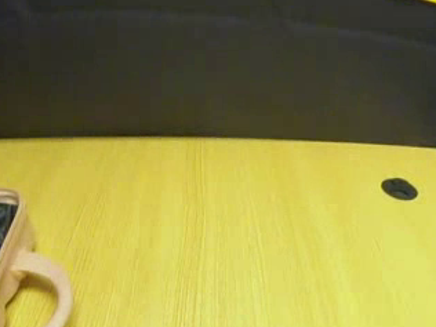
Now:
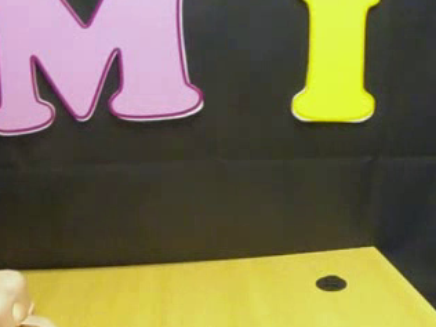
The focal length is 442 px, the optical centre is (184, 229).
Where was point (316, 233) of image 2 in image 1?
[385, 125]
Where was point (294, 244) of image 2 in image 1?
[357, 133]
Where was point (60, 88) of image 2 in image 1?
out of view
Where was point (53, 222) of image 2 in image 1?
[62, 85]
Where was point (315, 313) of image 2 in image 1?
[382, 224]
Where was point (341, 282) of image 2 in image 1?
[411, 188]
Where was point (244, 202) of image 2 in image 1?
[308, 77]
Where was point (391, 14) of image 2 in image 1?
out of view
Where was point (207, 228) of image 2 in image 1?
[257, 103]
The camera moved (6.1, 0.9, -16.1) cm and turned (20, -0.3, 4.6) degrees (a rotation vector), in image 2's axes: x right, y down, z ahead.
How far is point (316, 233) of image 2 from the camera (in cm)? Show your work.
Match in image 1: (385, 125)
Lens distortion: too large to triangulate
Depth: about 84.8 cm
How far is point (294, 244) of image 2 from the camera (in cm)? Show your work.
Match in image 1: (357, 133)
Lens distortion: too large to triangulate
Depth: about 85.8 cm
